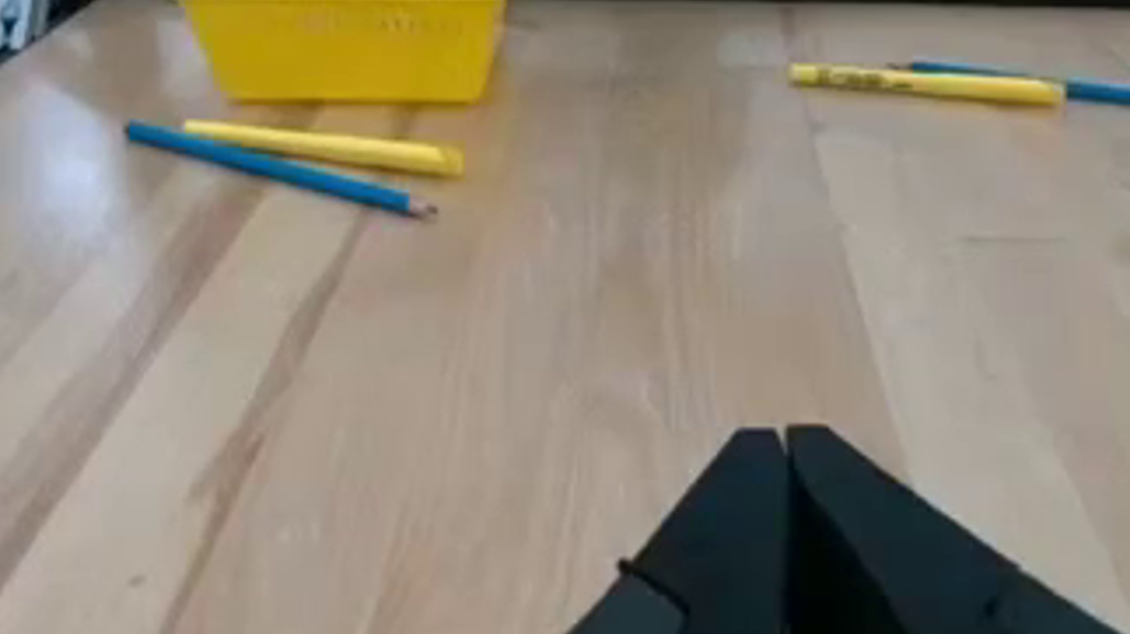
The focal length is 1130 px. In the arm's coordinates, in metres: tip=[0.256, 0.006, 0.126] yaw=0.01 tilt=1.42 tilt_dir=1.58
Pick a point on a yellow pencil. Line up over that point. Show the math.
Yellow pencil: at (376, 152)
Where the gripper would land: below the picture
Offset right in the picture ≈ -0.136 m
Offset up in the picture ≈ 0.361 m
Picture right, in the arm's axes = (cos(yaw), sin(yaw)) = (cos(0.01), sin(0.01)) = (1.000, 0.010)
Picture up, in the arm's axes = (-sin(yaw), cos(yaw)) = (-0.010, 1.000)
Move = offset right × picture right + offset up × picture up = -0.136 × (1.000, 0.010) + 0.361 × (-0.010, 1.000) = (-0.140, 0.360) m
New position = tip + move = (0.256, 0.006) + (-0.140, 0.360) = (0.116, 0.366) m
Length of the move = √((-0.140)² + 0.360²) = 0.386 m
Lined up before the move (within 0.02 m)? 0.386 ≥ 0.02, so no
